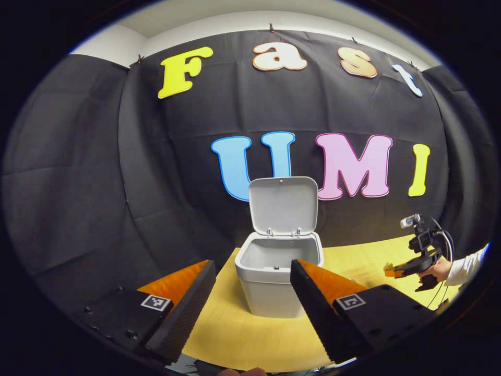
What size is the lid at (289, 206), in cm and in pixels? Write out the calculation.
Real size ~ 19.7 cm
Edges: (250, 206), (317, 206)
Size in the image = 317 - 250 = 67 px
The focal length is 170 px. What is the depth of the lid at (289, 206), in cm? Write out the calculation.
Distance from the camera = focal length * real size / size in the image = 170 * 19.7 / 67 = 50.0 cm
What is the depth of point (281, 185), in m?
0.45
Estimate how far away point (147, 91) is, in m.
0.54
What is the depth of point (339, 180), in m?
0.63
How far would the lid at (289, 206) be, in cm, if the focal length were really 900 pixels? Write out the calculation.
Distance from the camera = focal length * real size / size in the image = 900 * 19.7 / 67 = 264.6 cm
